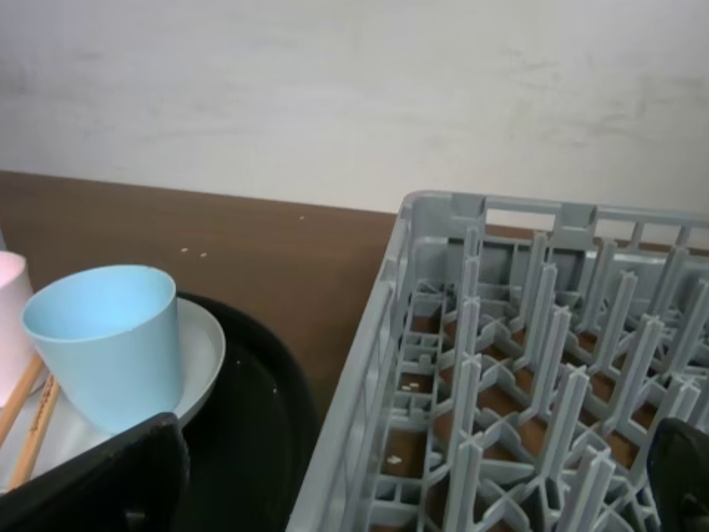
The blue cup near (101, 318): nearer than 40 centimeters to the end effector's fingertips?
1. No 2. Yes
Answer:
2
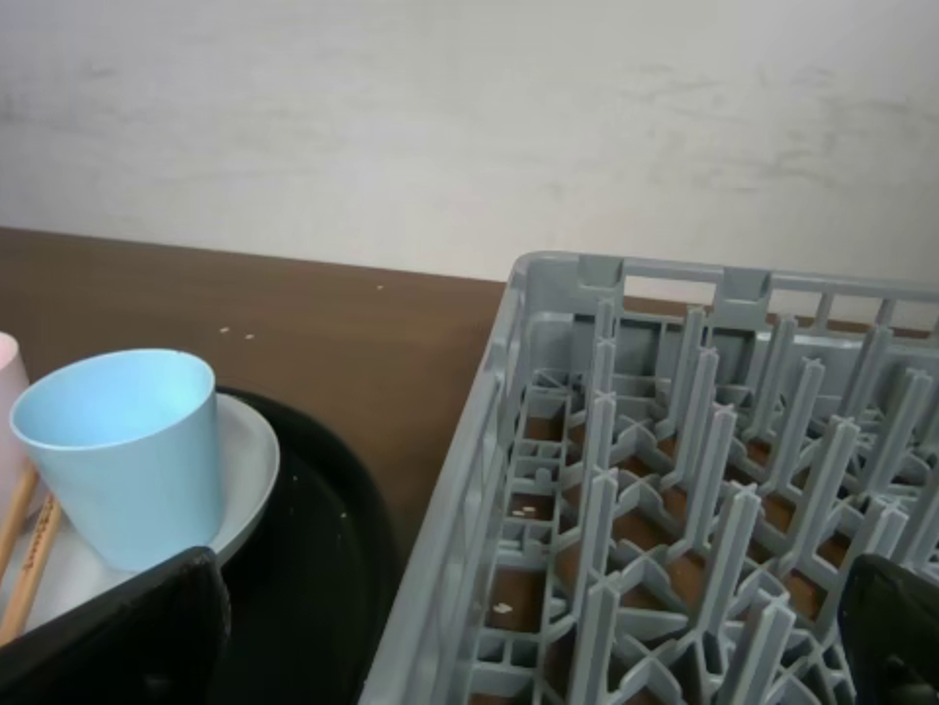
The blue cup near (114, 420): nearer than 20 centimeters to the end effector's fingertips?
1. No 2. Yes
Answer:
1
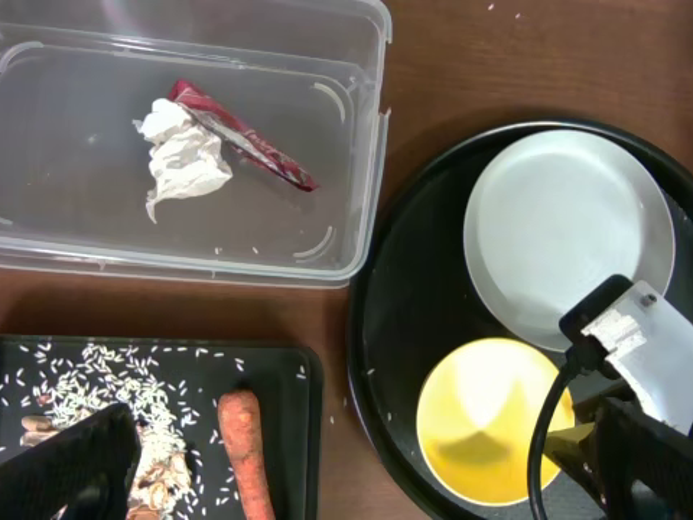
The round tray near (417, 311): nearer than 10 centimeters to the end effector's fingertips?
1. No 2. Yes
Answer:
1
